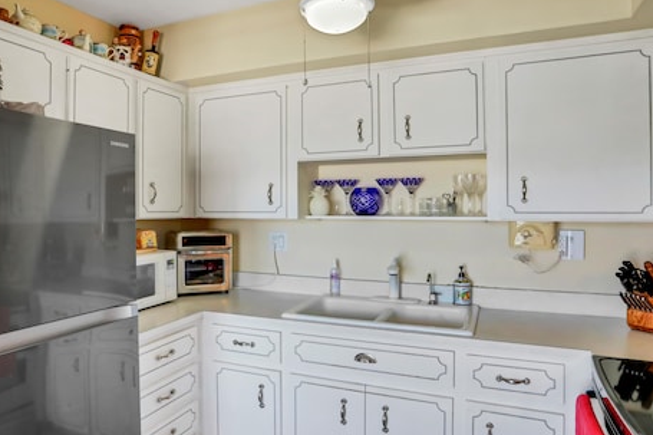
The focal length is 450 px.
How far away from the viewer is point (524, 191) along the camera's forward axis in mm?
2114

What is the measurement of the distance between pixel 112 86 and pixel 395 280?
1.76 meters

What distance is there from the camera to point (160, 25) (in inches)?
100.0

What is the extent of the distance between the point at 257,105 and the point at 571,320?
1886mm

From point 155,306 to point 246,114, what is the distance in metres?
1.17

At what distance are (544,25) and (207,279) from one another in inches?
83.2

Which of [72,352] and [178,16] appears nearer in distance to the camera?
[72,352]

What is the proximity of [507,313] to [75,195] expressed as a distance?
1.98 meters

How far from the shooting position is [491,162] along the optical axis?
84.8 inches

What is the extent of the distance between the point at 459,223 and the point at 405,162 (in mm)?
427

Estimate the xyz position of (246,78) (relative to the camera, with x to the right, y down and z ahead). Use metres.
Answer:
(-0.46, -0.80, 2.52)

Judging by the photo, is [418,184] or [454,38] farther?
[418,184]

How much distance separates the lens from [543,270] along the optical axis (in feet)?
7.59

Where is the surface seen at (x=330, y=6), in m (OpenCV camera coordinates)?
(0.01, -0.70, 1.47)

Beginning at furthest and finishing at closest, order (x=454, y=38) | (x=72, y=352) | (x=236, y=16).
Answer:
(x=236, y=16), (x=454, y=38), (x=72, y=352)

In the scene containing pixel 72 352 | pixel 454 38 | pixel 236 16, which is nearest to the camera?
pixel 72 352

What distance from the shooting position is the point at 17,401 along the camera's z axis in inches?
44.8

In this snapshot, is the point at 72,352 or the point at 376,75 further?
the point at 376,75

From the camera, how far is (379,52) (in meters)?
2.15

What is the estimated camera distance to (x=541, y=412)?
1805mm

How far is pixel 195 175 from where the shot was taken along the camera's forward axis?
266 cm

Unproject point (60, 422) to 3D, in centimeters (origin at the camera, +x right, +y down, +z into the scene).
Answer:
(-77, 59, 126)

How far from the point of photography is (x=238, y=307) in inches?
93.1
